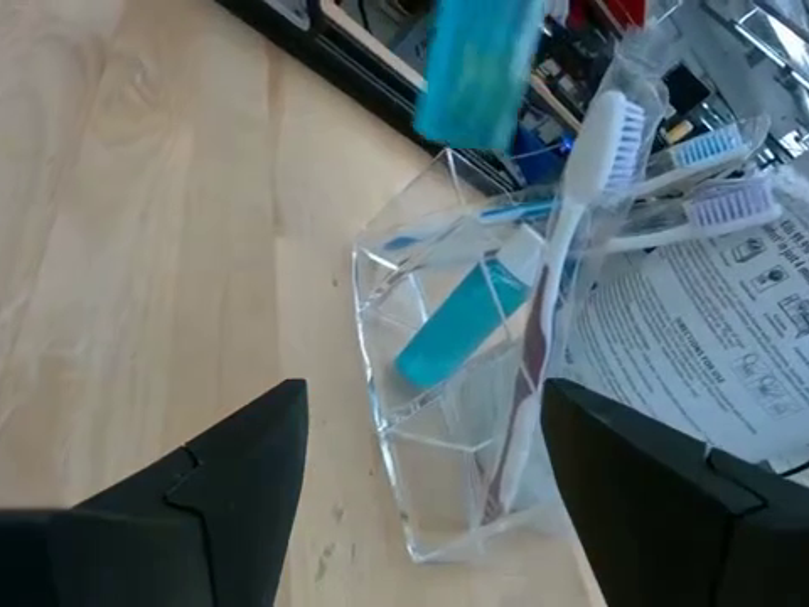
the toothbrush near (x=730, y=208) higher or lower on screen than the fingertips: higher
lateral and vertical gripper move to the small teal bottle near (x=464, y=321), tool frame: 3.2 centimetres to the right, 4.0 centimetres down
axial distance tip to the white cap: 13.8 centimetres
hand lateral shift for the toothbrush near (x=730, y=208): 13.3 centimetres to the right
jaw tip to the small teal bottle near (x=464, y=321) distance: 14.9 centimetres
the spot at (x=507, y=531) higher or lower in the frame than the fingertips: lower
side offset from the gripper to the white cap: 5.5 centimetres to the right
